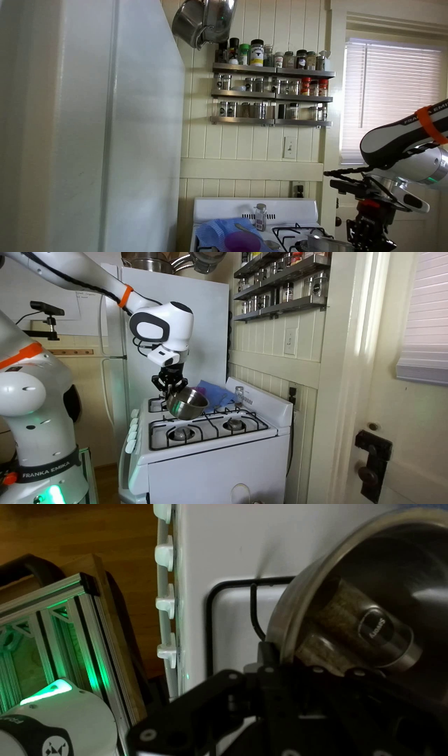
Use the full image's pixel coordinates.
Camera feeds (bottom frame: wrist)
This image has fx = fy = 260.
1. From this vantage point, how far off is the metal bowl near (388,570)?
19.1 centimeters from the camera.
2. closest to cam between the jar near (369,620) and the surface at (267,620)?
The jar near (369,620).
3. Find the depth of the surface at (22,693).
That's 47.8 centimeters.
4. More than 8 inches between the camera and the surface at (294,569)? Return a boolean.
True
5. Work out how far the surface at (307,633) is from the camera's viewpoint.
Approximately 18.5 centimeters.
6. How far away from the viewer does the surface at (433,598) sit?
Depth: 19.0 centimeters.
